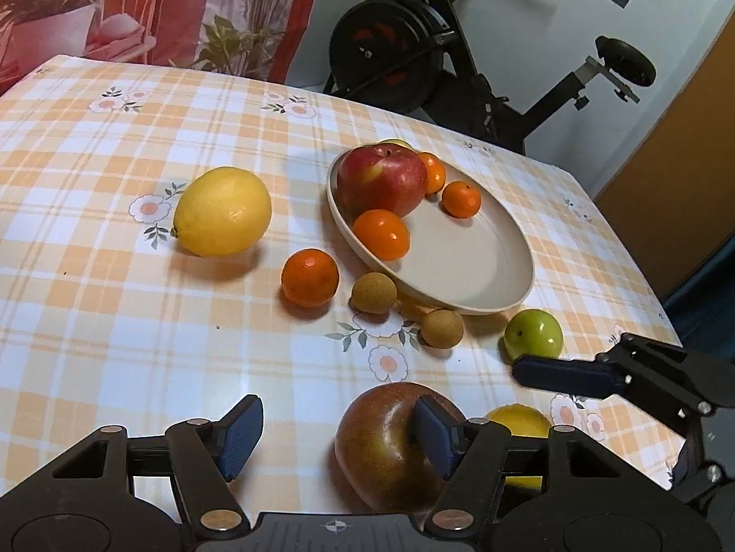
Turned upside down by a half turn, would the image show the green apple at [535, 333] in its left half? yes
Which way should the camera pan to push the green apple at [535, 333] out of the frame as quickly as possible: left or right? left
If the camera were focused on the dark red apple at [377, 460], would switching to the green apple at [535, 333] mean focusing nearer? no
